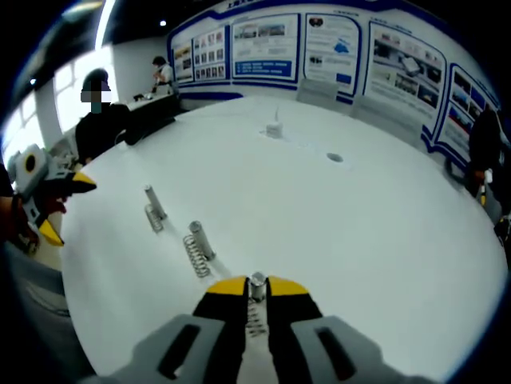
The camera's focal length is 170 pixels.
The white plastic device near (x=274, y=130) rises 41 mm from the work surface.
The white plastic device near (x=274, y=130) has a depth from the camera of 397 mm.
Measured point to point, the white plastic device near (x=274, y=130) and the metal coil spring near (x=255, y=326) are 402 mm apart.
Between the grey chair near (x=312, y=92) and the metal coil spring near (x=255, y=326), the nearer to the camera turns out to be the metal coil spring.
